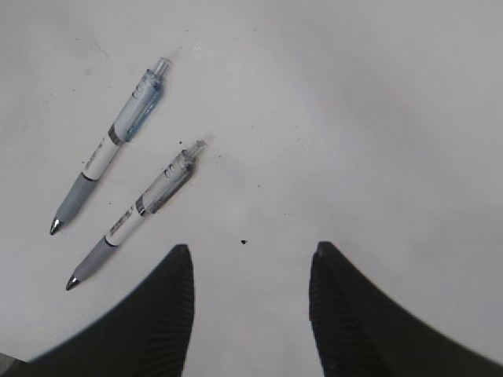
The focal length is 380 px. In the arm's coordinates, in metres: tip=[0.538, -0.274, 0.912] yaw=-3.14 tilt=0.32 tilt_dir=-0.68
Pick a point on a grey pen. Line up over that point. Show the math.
Grey pen: pixel (147, 93)
Where the gripper would land: (295, 171)
Gap right in the image ≈ -0.097 m
Gap up in the image ≈ 0.046 m
Image right, in the arm's axes = (cos(yaw), sin(yaw)) = (cos(-3.14), sin(-3.14)) = (-1.000, -0.002)
Image up, in the arm's axes = (-sin(yaw), cos(yaw)) = (0.002, -1.000)
Move = gap right · image right + gap up · image up = -0.097 · (-1.000, -0.002) + 0.046 · (0.002, -1.000) = (0.097, -0.046) m
New position = tip + move = (0.538, -0.274) + (0.097, -0.046) = (0.635, -0.320) m
Length of the move = √(0.097² + (-0.046)²) = 0.107 m
Lined up before the move (within 0.02 m)? 0.107 ≥ 0.02, so no
